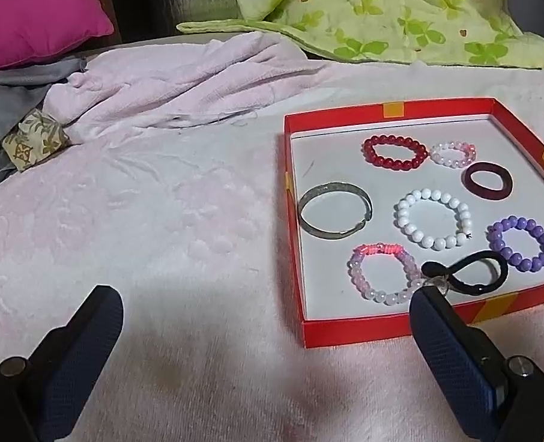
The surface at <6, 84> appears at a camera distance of 534 mm.
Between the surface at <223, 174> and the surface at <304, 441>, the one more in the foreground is the surface at <304, 441>.
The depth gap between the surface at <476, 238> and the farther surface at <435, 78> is 266 mm.
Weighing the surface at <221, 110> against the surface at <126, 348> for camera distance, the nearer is the surface at <126, 348>.
